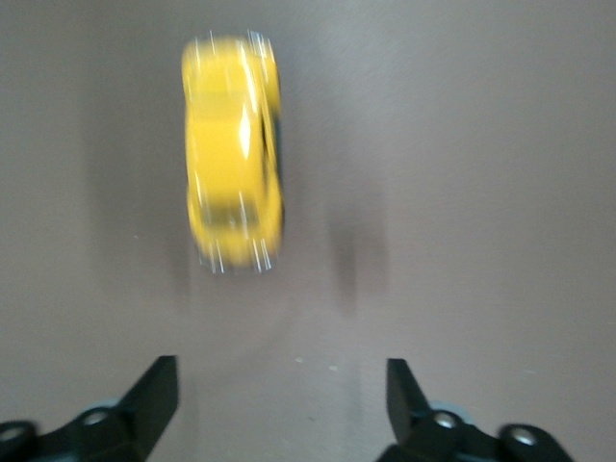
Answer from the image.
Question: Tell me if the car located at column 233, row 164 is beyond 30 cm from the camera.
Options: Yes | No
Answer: No

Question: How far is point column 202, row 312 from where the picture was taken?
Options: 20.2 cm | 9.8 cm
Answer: 20.2 cm

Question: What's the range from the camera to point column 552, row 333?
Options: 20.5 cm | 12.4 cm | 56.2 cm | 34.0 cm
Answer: 20.5 cm

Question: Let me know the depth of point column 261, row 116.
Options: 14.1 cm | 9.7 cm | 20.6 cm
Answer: 14.1 cm

